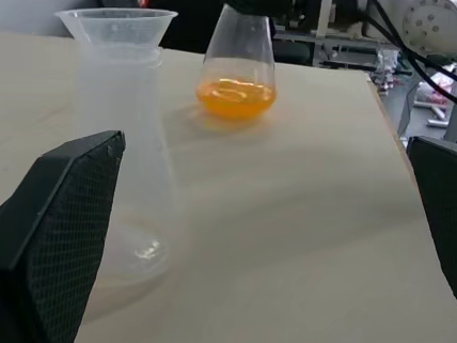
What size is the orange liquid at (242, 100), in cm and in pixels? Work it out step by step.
Real span ≈ 8.0 cm
Edges: (197, 94), (270, 105)
Apparent span = √((270 - 197)² + (105 - 94)²) = 74 px
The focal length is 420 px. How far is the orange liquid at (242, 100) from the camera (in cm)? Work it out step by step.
Depth = focal length × real span / apparent span = 420 × 8.0 / 74 = 45.4 cm
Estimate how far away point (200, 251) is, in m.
0.269
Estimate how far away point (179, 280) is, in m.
0.244
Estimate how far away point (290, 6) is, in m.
0.385
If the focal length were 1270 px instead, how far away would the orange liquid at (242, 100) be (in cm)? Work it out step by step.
Depth = focal length × real span / apparent span = 1270 × 8.0 / 74 = 137.3 cm
